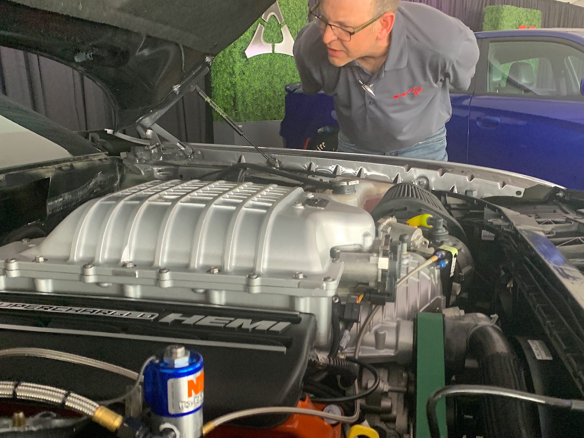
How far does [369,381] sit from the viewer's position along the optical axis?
0.94 meters

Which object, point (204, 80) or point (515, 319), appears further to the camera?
point (204, 80)

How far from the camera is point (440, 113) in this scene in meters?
2.38

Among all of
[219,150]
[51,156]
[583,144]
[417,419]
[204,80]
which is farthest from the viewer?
[204,80]

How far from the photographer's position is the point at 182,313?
89cm

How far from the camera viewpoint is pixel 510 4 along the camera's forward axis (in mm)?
8853

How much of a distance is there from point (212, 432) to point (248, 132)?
5023mm

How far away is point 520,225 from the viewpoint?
4.15ft

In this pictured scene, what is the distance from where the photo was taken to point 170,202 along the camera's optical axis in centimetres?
104

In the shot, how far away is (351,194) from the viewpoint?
49.6 inches

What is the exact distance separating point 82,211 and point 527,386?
2.97 ft

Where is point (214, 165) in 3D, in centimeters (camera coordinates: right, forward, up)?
(-25, 165, 17)

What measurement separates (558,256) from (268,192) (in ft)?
2.11

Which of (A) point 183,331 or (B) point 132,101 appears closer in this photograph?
(A) point 183,331

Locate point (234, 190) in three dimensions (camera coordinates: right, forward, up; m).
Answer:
(-0.13, 1.13, 0.06)

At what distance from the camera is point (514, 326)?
1170 mm

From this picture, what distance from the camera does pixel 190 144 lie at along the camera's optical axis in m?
2.08

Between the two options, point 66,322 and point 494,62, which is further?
point 494,62

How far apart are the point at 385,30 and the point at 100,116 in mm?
3159

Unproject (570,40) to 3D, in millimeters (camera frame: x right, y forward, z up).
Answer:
(1745, 3086, 1118)

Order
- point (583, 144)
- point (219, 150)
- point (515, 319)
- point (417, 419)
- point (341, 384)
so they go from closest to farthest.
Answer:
point (417, 419) < point (341, 384) < point (515, 319) < point (219, 150) < point (583, 144)

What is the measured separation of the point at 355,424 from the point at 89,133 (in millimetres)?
1435

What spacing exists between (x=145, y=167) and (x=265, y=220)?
29.5 inches
